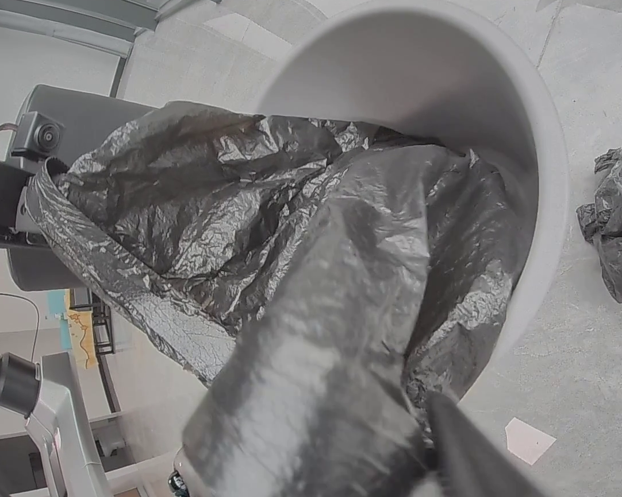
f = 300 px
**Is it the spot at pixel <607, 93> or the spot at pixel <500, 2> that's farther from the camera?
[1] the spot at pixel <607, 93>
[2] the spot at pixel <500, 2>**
2

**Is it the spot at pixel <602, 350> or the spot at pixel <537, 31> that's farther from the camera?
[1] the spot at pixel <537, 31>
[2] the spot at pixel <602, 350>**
1

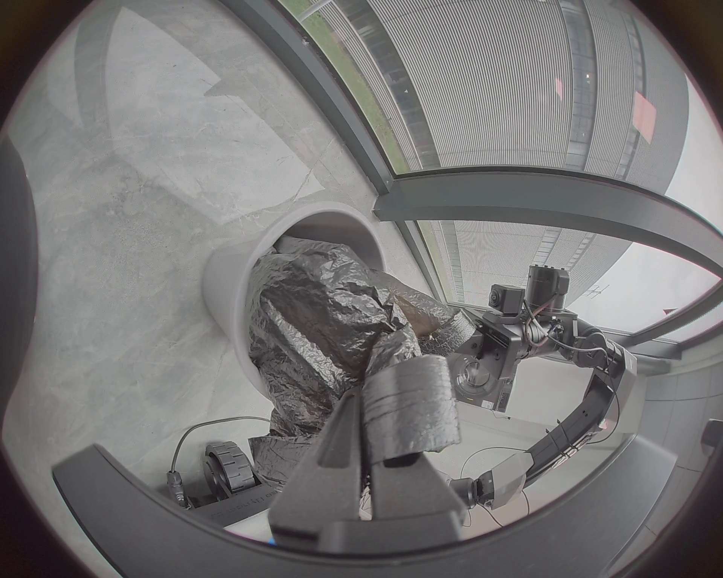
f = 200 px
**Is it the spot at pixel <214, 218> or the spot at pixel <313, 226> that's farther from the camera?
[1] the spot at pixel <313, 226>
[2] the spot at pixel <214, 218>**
2

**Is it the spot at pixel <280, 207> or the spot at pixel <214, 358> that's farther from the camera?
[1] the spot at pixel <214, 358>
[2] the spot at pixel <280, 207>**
2

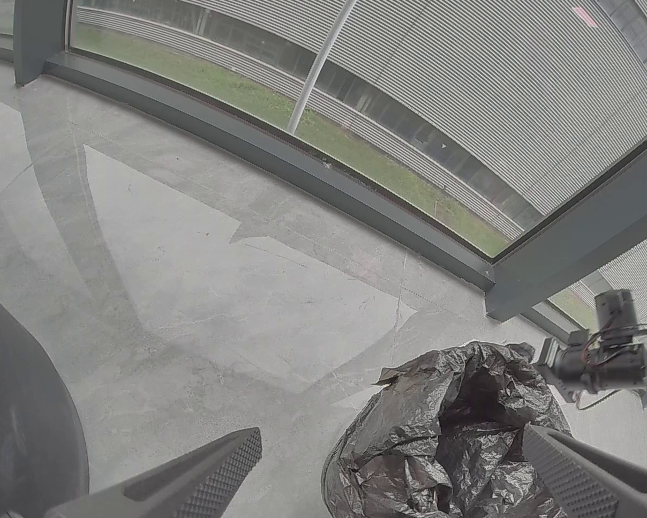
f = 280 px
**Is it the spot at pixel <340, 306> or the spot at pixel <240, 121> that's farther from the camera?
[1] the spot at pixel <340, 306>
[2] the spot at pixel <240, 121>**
2

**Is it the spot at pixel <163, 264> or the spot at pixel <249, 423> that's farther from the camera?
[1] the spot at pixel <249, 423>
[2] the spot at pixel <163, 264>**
2

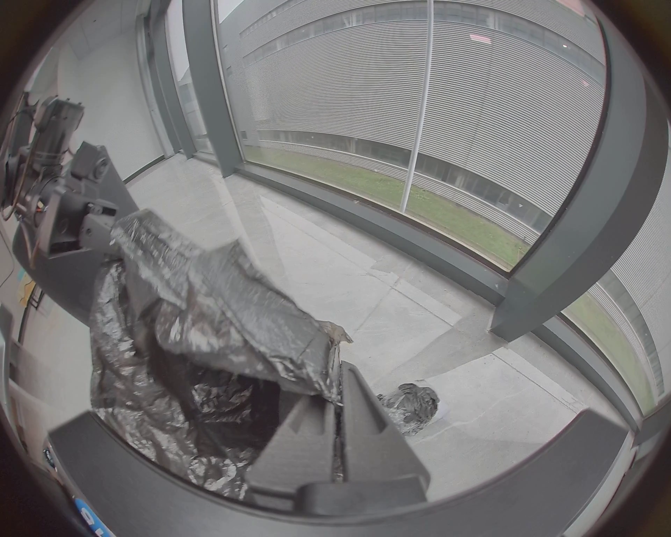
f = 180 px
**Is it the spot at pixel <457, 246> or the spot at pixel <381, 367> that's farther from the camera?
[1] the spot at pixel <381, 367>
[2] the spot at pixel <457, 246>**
2

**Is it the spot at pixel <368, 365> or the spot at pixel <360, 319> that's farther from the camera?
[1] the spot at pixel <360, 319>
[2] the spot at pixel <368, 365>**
1

